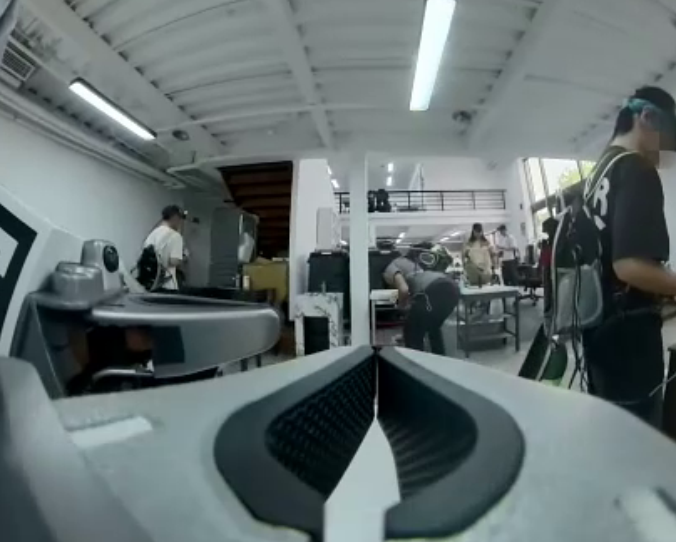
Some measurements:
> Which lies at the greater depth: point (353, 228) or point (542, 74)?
The more distant is point (353, 228).
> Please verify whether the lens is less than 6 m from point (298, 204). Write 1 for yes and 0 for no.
1
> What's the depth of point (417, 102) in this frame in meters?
Roughly 1.8 m from the viewpoint.
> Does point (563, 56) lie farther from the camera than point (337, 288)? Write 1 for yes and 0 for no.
0
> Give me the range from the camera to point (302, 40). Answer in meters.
Point (302, 40) sits about 1.5 m away.
